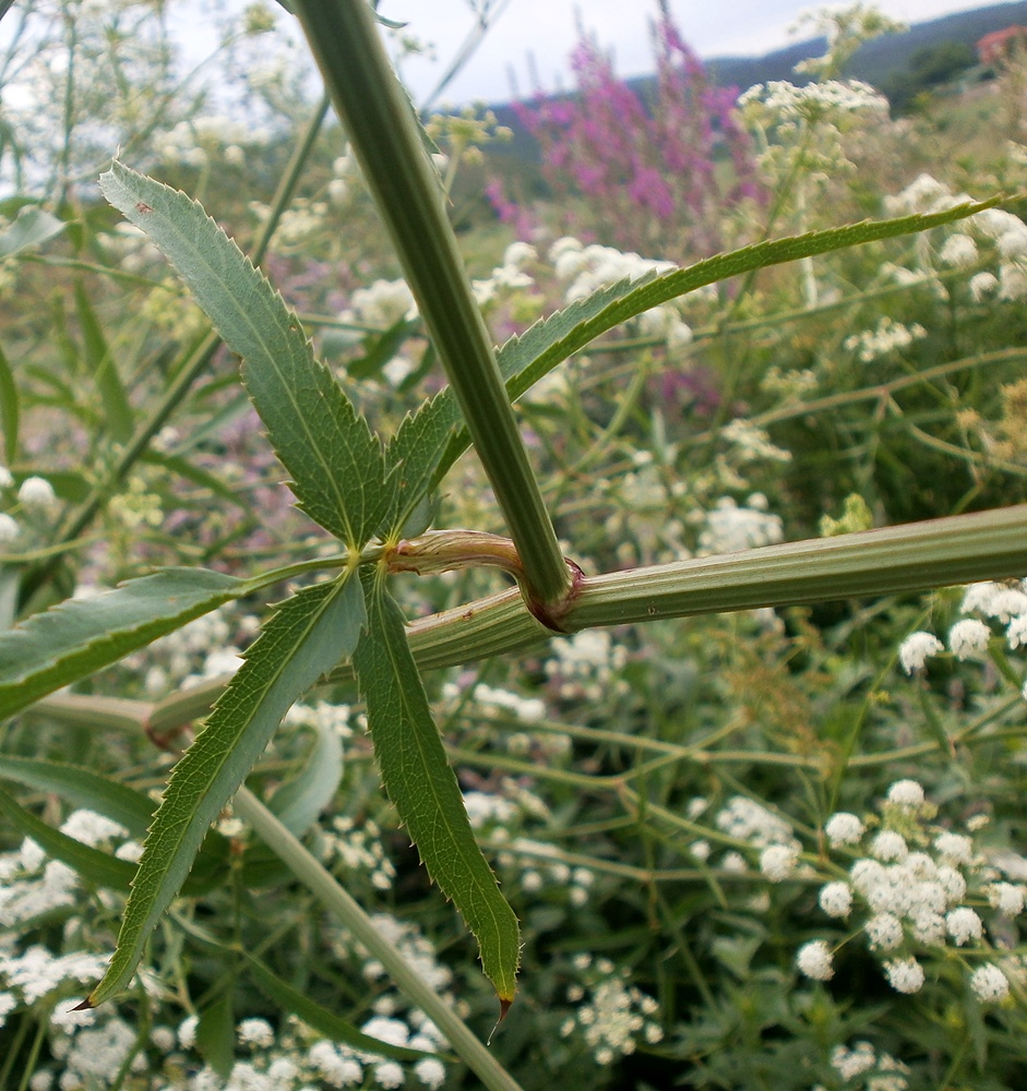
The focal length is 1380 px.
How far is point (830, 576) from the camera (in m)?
0.218
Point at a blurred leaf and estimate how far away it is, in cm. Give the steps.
Pixel: (665, 289)
Edges: (438, 411), (1001, 198)
Size in the image = √((1001 - 438)² + (411 - 198)²) = 602 px
True size ≈ 10.8 cm
Depth = focal length · true size / size in the image = 1380 · 10.8 / 602 = 24.8 cm
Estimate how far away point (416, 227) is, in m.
0.197
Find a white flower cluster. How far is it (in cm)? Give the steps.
Pixel: (911, 894)
Edges: (828, 822), (1007, 979)
Size in the image = √((1007 - 828)² + (979 - 822)²) = 238 px
True size ≈ 6.8 cm
Depth = focal length · true size / size in the image = 1380 · 6.8 / 238 = 39.4 cm
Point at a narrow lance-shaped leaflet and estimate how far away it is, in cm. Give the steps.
Pixel: (431, 787)
Edges: (366, 577), (510, 1003)
Size in the image = √((510 - 366)² + (1003 - 577)²) = 450 px
True size ≈ 8.3 cm
Depth = focal length · true size / size in the image = 1380 · 8.3 / 450 = 25.5 cm
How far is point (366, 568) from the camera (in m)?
0.259
